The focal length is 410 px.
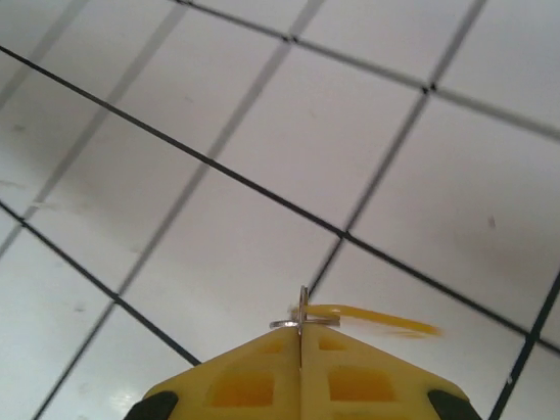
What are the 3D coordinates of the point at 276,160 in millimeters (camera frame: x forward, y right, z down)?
(245, -2, -30)

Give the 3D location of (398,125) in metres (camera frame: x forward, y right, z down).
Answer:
(0.230, 0.068, -0.049)

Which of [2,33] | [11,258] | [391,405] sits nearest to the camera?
[391,405]

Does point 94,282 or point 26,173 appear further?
point 26,173

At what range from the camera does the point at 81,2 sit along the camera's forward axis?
0.342 m

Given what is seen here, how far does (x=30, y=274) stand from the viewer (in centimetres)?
26.8

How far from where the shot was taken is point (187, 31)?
29.9 centimetres

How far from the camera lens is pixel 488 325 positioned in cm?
18.7

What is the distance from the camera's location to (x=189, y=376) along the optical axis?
70 mm

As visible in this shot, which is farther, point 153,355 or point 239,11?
point 239,11

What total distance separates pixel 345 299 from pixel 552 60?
175 mm

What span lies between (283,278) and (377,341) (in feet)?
0.192

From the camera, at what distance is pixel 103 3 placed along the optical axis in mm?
334

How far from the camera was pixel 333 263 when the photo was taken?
216 millimetres

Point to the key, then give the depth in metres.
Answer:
[378,319], 0.202 metres

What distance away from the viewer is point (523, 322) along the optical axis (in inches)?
7.24

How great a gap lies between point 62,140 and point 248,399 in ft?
0.935

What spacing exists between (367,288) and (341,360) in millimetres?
139
